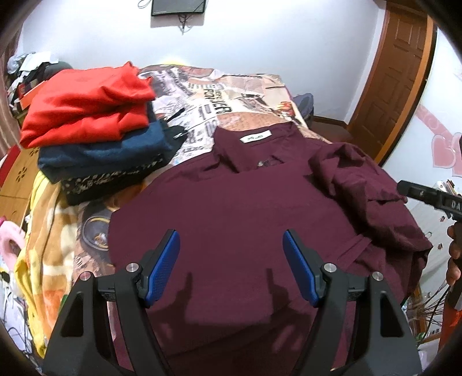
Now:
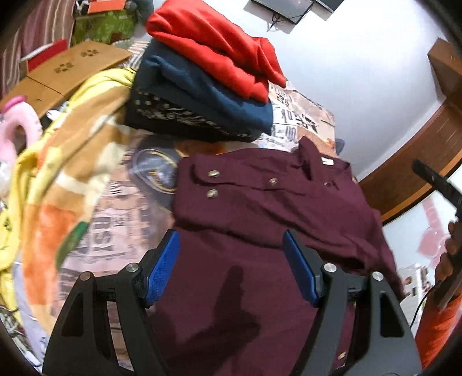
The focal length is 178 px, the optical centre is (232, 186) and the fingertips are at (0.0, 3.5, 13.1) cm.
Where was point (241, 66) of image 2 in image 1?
[102, 113]
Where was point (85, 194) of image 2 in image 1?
[64, 273]
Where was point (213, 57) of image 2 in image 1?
[71, 129]
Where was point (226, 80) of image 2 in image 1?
[93, 138]
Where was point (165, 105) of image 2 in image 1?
[78, 180]
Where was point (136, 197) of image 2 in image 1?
[91, 262]
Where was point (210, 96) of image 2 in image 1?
[90, 159]
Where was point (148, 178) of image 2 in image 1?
[95, 243]
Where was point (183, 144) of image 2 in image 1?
[112, 200]
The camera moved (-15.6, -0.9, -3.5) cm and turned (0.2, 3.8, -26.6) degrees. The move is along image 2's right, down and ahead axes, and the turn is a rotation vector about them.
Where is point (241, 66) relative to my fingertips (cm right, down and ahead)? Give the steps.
Same point in image 1: (102, 113)
Lens distortion: too large to triangulate
Estimated depth ≈ 22.3 cm
Right of the camera ≈ 1.4 cm
Down from the camera ≈ -18.1 cm
From the fingertips = (right, down, depth) - fingertips = (1.4, -18.1, 22.3) - (0.0, 3.5, 13.1) = (1.4, -21.6, 9.2) cm
If I closed now, would that point be between the fingertips? no
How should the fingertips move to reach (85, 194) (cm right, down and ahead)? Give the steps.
Same point in image 1: (64, 273)
Lens distortion: too large to triangulate
Estimated depth ≈ 20.2 cm
Right of the camera ≈ -22.3 cm
Down from the camera ≈ 1.2 cm
From the fingertips = (right, down, depth) - fingertips = (-22.3, 1.2, 20.2) - (0.0, 3.5, 13.1) = (-22.3, -2.3, 7.1) cm
If I closed now, would that point be between the fingertips? no
